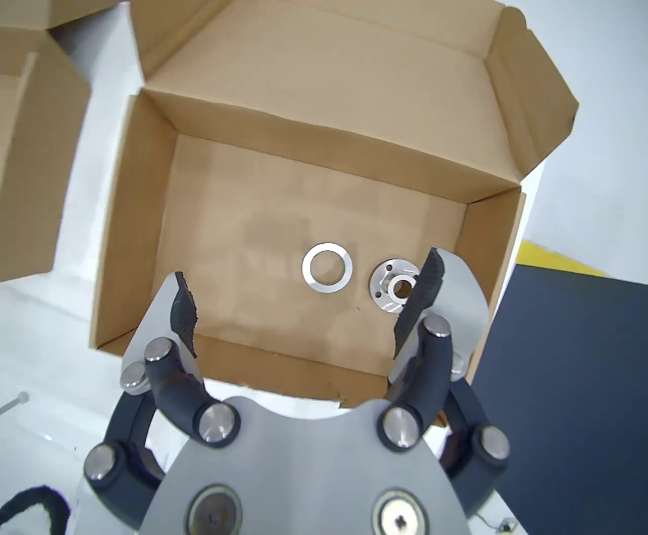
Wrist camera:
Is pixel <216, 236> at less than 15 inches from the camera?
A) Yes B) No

A) Yes

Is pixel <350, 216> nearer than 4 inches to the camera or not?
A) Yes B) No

B) No

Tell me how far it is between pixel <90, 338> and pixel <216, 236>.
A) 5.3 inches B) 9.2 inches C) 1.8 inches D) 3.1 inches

A) 5.3 inches

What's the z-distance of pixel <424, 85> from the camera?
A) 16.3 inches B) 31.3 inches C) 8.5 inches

C) 8.5 inches

